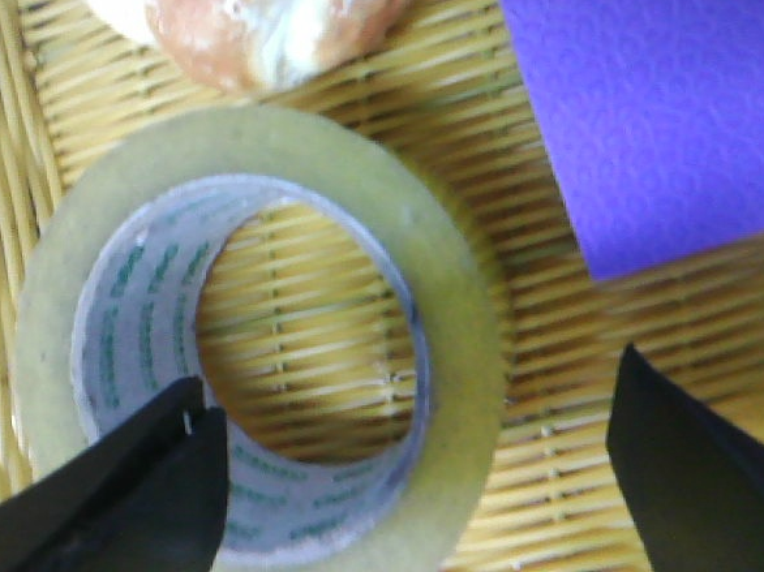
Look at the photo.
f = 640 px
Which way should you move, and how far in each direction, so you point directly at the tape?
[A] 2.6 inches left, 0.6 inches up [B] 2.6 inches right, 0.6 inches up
[A] 2.6 inches left, 0.6 inches up
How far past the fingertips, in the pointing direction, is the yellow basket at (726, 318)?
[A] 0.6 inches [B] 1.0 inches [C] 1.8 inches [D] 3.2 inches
[C] 1.8 inches
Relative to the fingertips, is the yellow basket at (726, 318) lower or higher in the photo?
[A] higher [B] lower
[A] higher
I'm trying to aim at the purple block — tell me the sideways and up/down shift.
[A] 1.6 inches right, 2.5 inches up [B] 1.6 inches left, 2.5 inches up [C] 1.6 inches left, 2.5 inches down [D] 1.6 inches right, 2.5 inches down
[A] 1.6 inches right, 2.5 inches up
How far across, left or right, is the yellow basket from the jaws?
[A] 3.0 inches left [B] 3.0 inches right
[B] 3.0 inches right
